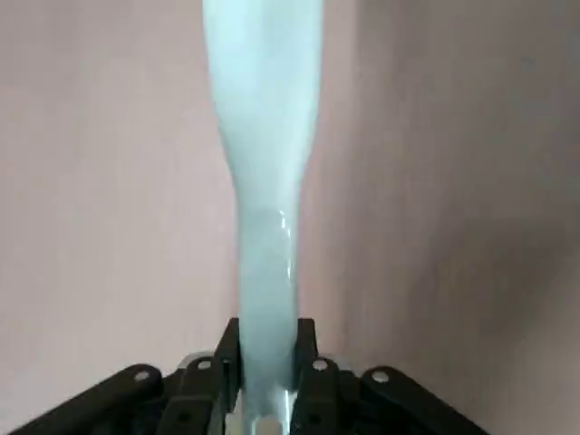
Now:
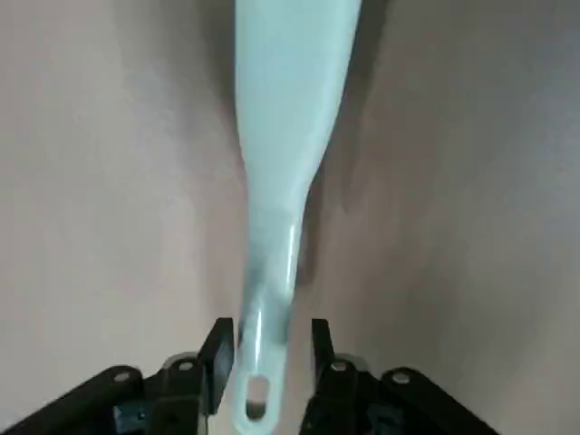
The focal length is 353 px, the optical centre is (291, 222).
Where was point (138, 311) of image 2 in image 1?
[109, 272]
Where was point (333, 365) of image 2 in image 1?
on the gripper
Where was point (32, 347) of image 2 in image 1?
[40, 285]
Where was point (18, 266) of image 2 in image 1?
[51, 230]
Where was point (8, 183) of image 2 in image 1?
[63, 183]
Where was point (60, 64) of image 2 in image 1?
[105, 134]
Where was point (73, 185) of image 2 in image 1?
[95, 190]
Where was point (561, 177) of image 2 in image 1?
[343, 236]
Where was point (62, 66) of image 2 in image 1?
[106, 135]
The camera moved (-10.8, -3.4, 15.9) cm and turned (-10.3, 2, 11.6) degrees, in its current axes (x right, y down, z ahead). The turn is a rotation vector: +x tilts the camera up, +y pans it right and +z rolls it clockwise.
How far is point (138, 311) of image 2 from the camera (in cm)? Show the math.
Same point in image 1: (109, 272)
Lens distortion: small
Without the rotation = (109, 272) rotated by (10.3, -2, -11.6) degrees = (104, 246)
Parallax in y = 246 − 311 = -65 px
Pixels from centre = 246 − 222 = 24 px
Depth = (focal length × move down − pixels from centre × move ahead) / parallax = (353 × (-3.4) − 24 × 15.9) / (-65) = (-1200.2 − 381.6) / (-65) = -1581.8 / (-65) = 24.3 cm
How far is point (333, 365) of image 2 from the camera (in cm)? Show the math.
Same point in image 1: it moves with the camera, so can't triangulate
Estimated depth ≈ 10.9 cm
